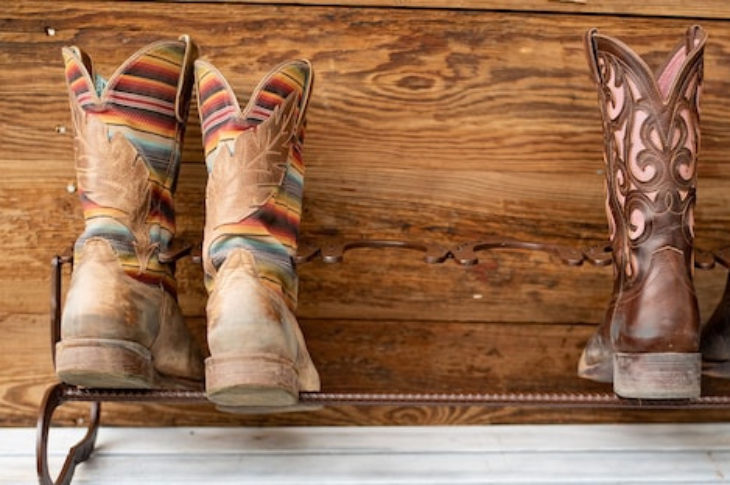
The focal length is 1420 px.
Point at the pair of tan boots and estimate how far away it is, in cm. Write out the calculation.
Pixel: (143, 232)
Endpoints: (175, 42), (196, 387)
Span in pixels = sqrt((196 - 175)^2 + (387 - 42)^2) = 346 px
Actual span ≈ 31.9 cm
Distance from the camera = focal length * actual span / span in pixels = 1420 * 31.9 / 346 = 130.9 cm
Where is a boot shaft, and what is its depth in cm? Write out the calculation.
Pixel: (649, 148)
Endpoints: (640, 58), (640, 279)
Span in pixels = 279 - 58 = 221 px
Actual span ≈ 20.4 cm
Distance from the camera = focal length * actual span / span in pixels = 1420 * 20.4 / 221 = 131.1 cm
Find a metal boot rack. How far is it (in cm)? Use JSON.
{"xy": [548, 400], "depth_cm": 132.0}
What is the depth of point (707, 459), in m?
1.470
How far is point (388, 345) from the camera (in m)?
1.540
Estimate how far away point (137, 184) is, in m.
1.320
